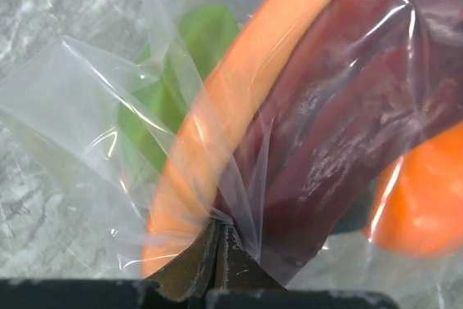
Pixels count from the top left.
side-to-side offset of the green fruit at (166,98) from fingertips left by 3.6 centimeters
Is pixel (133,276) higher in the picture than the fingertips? no
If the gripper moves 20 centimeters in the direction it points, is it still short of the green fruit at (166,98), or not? no
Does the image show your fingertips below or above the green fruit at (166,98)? below
